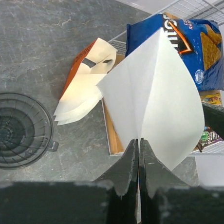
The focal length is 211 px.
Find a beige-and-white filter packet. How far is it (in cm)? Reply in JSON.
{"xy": [83, 88], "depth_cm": 47.5}
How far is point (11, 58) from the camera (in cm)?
44.5
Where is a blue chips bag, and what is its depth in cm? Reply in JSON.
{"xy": [190, 43], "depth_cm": 41.8}
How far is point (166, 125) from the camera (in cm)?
15.0
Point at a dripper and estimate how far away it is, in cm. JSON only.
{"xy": [7, 130], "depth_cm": 33.8}
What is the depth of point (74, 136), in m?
0.521
